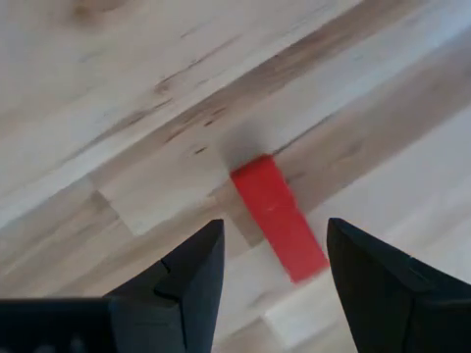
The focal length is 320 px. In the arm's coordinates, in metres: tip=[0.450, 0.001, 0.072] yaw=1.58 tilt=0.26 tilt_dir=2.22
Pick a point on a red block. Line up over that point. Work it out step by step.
Red block: at (266, 194)
Spot straight below the gripper: (245, 188)
Error right in the picture: about 0.012 m
Error up in the picture: about -0.004 m
Picture right, in the arm's axes = (cos(yaw), sin(yaw)) = (cos(1.58), sin(1.58)) = (-0.009, 1.000)
Picture up, in the arm's axes = (-sin(yaw), cos(yaw)) = (-1.000, -0.009)
Move = error right * picture right + error up * picture up = 0.012 * (-0.009, 1.000) + (-0.004) * (-1.000, -0.009) = (0.004, 0.012) m
Target = tip + move = (0.450, 0.001) + (0.004, 0.012) = (0.454, 0.013) m
Distance to move = sqrt(0.004^2 + 0.012^2) = 0.013 m
Lined up before the move (within 0.02 m)? 0.013 < 0.02, so yes
